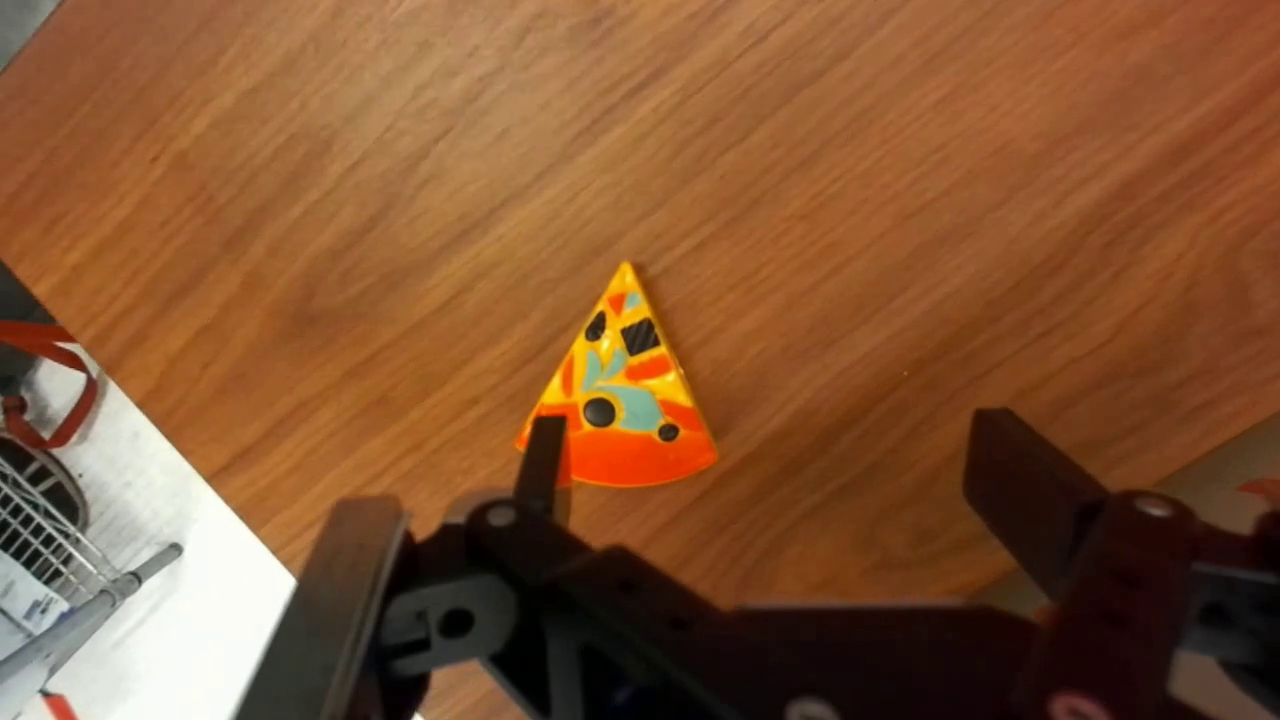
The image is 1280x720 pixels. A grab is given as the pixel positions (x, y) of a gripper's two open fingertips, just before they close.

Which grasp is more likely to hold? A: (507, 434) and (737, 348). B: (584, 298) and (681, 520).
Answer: A

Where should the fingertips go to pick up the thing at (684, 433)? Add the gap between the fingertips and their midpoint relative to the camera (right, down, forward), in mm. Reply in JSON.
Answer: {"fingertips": [[504, 413], [751, 385]], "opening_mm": 82, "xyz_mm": [-6, 12, 240]}

